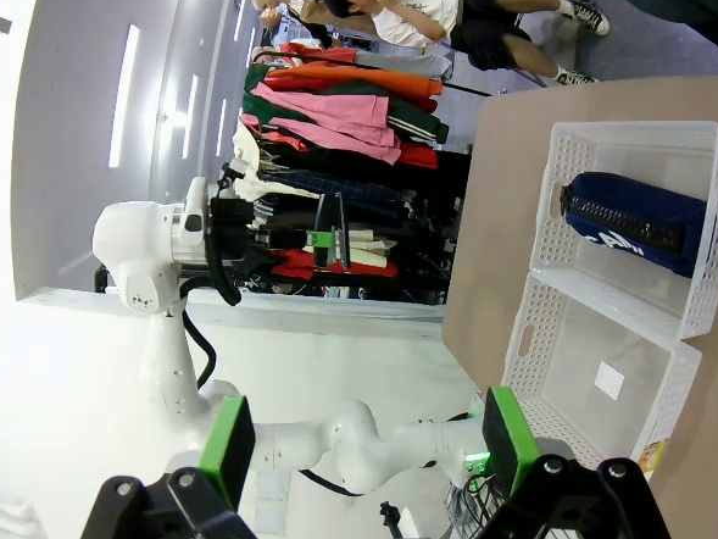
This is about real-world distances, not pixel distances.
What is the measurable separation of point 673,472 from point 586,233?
12.09 inches

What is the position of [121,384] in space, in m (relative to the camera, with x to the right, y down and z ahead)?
(-1.134, 0.545, 1.847)

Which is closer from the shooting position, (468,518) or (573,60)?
(468,518)

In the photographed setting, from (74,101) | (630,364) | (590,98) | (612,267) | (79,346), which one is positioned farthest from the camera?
(74,101)

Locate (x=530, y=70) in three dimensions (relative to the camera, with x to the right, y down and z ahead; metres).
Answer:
(0.756, -0.882, 1.713)

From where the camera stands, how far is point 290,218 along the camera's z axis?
6.491 feet

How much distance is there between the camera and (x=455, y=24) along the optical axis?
178.7cm

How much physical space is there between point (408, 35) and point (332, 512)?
2.627 m

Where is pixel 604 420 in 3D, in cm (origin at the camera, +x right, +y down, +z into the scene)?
(32.3, 19.8, 49.7)

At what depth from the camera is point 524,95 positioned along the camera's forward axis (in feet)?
2.490

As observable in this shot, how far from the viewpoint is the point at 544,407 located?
2.012ft

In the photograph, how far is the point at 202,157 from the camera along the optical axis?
5.537m

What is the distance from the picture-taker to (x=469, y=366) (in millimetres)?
911

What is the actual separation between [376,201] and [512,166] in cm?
117.7

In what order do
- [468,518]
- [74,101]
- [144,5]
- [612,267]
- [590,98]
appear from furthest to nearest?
[144,5], [74,101], [468,518], [590,98], [612,267]

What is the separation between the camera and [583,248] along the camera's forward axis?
22.93 inches

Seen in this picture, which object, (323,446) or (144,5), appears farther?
(144,5)

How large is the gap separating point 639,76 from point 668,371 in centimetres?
158.7

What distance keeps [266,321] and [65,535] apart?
6.866ft

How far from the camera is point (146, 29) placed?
3065 millimetres

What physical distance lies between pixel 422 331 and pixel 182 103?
3.865 meters

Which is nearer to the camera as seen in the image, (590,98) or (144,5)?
(590,98)

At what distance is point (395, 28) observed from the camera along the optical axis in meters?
1.912
